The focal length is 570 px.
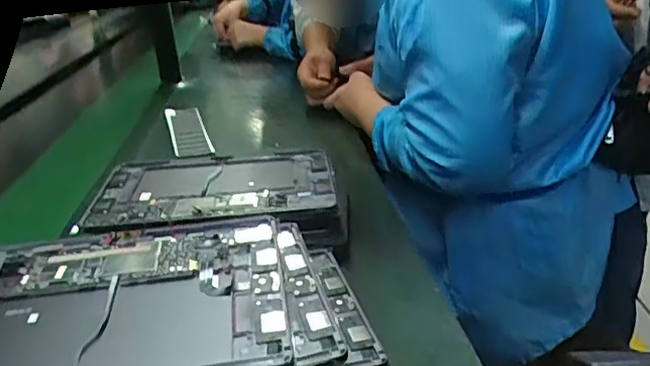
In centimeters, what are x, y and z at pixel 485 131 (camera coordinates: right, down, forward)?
(20.0, -6.3, 71.2)

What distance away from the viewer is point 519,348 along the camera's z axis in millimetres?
974

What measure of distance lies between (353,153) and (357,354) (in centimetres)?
57.4

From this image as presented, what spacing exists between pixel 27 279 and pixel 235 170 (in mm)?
311

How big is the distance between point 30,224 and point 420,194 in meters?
0.983

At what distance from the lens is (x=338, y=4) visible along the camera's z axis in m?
1.370

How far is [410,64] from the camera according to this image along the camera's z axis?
29.79 inches

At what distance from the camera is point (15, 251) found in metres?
0.441

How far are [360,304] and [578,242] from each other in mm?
553

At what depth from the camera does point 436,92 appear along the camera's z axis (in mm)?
700

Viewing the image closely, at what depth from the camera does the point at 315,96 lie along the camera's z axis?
1143 millimetres

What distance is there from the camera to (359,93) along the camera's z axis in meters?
0.990

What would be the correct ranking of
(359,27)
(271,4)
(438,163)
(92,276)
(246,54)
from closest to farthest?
(92,276), (438,163), (359,27), (246,54), (271,4)

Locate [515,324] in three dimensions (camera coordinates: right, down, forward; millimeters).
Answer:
(318, 236, 957)

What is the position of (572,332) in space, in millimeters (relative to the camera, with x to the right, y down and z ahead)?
(417, 250, 962)

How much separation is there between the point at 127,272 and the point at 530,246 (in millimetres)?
662

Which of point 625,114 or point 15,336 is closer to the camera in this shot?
point 15,336

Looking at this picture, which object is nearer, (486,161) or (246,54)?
(486,161)

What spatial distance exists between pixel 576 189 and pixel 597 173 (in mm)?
35

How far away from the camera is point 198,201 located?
0.596 m

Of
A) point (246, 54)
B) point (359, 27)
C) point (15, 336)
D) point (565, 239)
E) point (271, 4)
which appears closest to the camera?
point (15, 336)

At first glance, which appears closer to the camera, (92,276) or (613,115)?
(92,276)

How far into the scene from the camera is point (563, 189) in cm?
80.2
